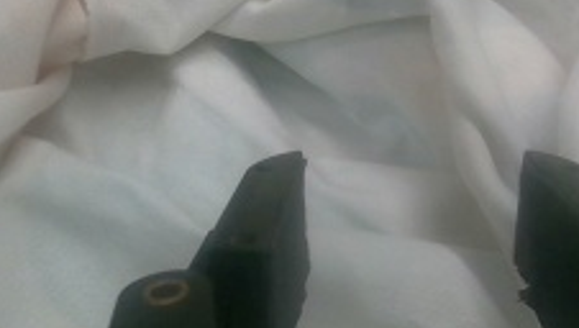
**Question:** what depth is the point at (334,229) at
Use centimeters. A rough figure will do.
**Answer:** It's 18 centimeters away.

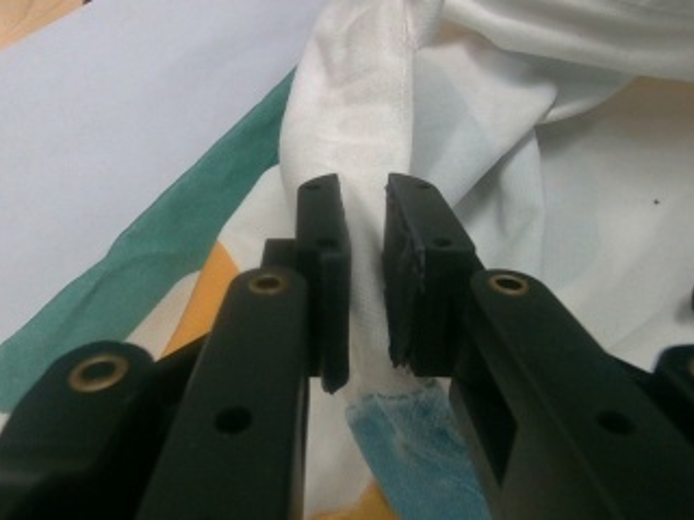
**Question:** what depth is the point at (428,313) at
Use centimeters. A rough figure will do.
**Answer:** It's 8 centimeters away.

